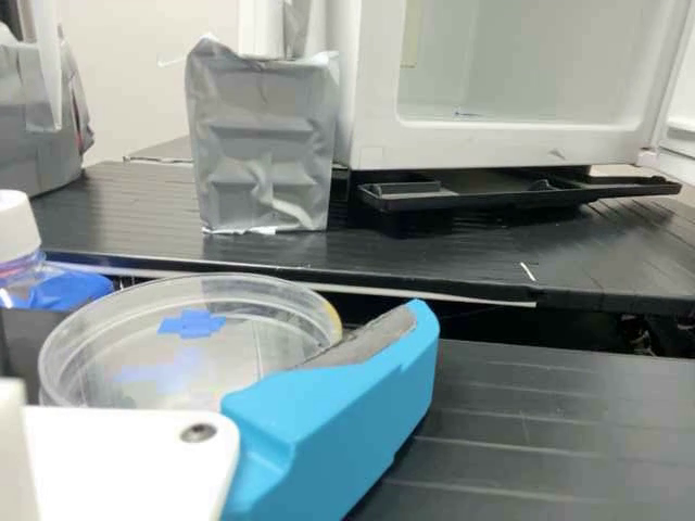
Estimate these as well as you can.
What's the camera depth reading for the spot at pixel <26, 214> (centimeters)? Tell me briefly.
About 23.1 centimeters.
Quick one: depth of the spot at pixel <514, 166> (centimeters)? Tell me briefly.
Approximately 40.7 centimeters.
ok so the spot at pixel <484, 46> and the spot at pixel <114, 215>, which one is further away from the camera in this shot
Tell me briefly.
I think the spot at pixel <484, 46>.
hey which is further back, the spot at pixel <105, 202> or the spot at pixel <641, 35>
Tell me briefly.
The farther one is the spot at pixel <641, 35>.
